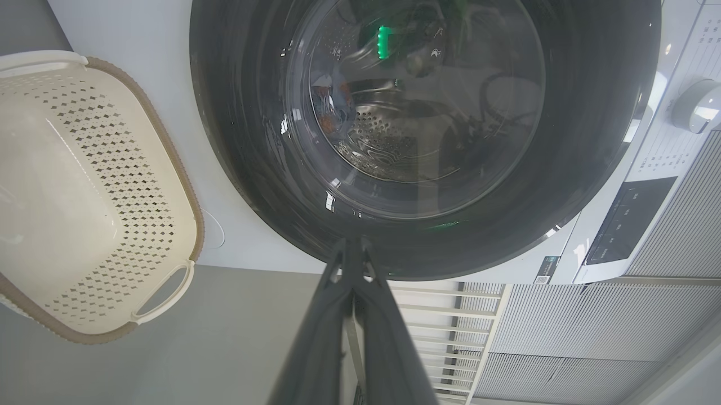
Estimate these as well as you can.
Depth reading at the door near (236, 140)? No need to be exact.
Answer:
The camera is 13 inches from the door near (236, 140).
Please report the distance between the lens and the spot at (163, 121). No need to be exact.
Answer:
Close to 15 inches.
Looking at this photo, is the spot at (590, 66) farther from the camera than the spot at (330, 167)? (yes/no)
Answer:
no
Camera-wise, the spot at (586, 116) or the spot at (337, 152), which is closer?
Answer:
It looks like the spot at (586, 116) is nearer.
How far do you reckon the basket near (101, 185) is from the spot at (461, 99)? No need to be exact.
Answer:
Looks like 20 inches.
